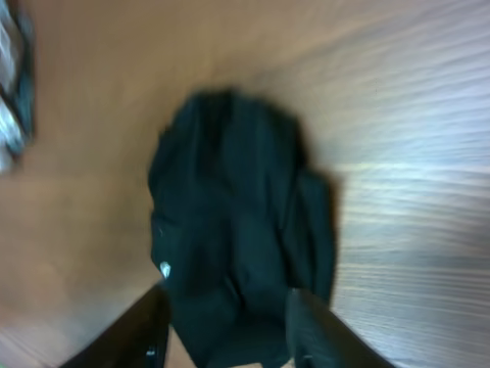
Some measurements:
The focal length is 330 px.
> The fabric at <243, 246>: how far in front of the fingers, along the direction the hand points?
18.0 centimetres
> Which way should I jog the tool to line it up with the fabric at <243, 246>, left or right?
Right
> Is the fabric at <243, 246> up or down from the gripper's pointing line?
Down
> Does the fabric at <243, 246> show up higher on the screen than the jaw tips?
Yes
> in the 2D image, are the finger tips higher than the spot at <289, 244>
No
